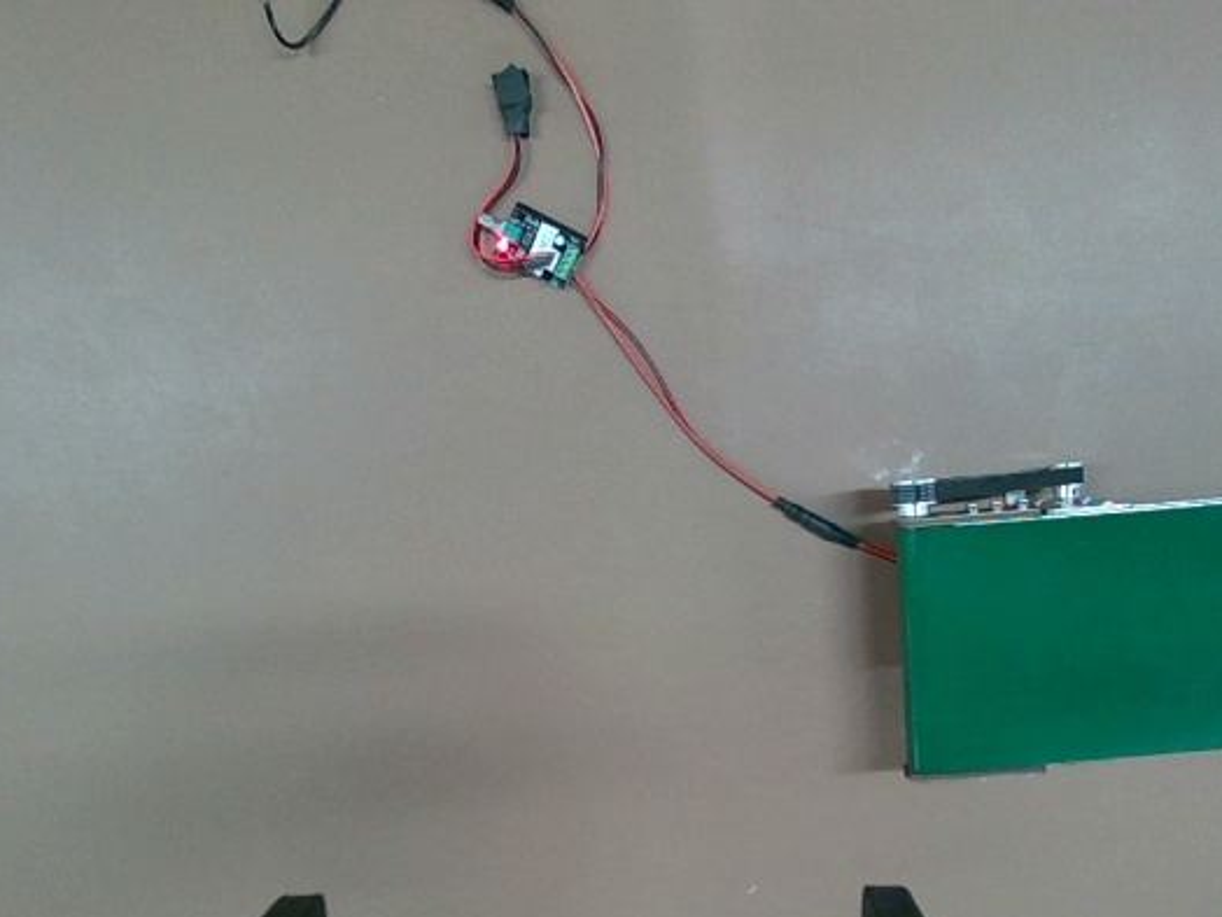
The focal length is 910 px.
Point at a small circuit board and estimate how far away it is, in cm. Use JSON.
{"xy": [549, 246], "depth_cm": 54.9}
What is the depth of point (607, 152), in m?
0.549
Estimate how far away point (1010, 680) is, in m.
0.527
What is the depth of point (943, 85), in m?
0.540
